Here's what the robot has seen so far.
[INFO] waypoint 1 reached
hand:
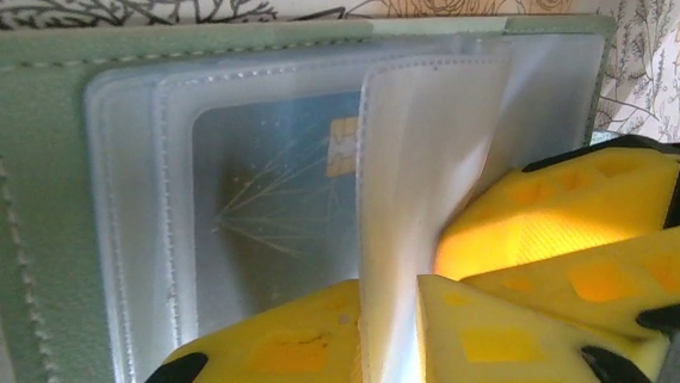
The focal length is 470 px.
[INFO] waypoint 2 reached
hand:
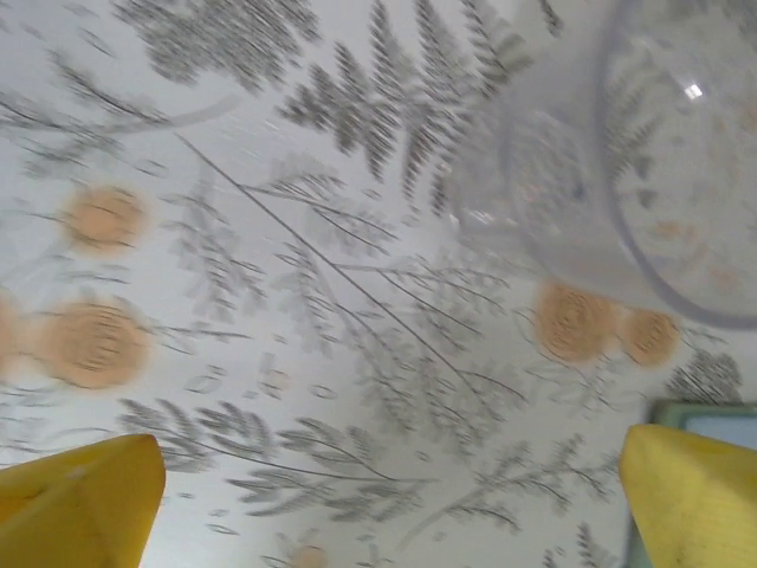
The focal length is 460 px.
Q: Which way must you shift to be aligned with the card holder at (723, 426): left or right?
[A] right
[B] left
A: A
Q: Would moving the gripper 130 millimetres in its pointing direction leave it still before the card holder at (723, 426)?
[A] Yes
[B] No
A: B
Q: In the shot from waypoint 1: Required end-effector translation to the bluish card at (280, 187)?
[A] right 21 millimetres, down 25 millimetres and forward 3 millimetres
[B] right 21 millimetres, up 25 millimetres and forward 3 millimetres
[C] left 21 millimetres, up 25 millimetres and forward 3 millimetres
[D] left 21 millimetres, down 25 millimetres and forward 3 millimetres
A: C
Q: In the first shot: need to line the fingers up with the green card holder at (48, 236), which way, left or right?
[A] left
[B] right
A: A
